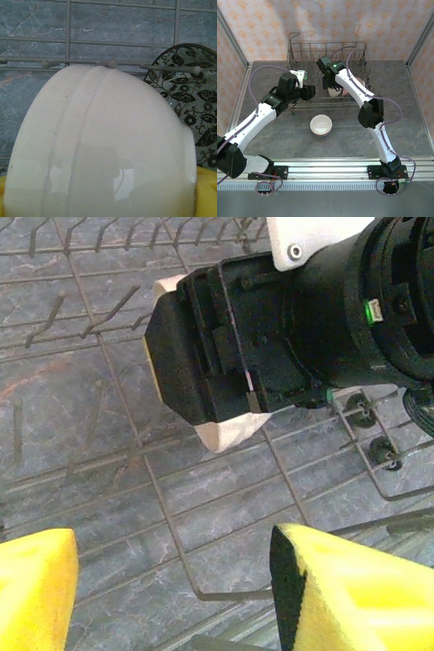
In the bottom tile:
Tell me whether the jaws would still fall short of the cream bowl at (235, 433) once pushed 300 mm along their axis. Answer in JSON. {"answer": false}
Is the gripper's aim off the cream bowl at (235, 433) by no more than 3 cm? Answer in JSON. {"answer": false}
